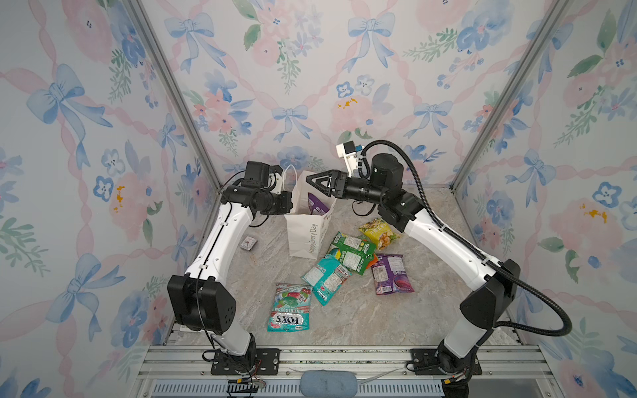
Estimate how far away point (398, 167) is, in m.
0.53
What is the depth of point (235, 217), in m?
0.53
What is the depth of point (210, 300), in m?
0.43
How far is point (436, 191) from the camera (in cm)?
121.6
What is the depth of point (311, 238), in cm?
86.2
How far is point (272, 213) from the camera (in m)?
0.74
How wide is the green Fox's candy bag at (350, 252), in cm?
15.4
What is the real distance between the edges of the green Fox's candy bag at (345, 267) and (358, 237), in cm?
13.0
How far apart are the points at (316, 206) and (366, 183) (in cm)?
37.4
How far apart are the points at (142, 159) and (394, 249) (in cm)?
92.8
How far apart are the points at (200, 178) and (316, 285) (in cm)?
71.0
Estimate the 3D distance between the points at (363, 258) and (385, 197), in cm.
42.9
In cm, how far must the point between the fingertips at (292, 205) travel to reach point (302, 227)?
8.2
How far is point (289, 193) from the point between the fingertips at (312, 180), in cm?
9.3
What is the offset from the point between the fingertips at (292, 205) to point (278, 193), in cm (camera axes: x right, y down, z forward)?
-2.8, -3.1, -9.6
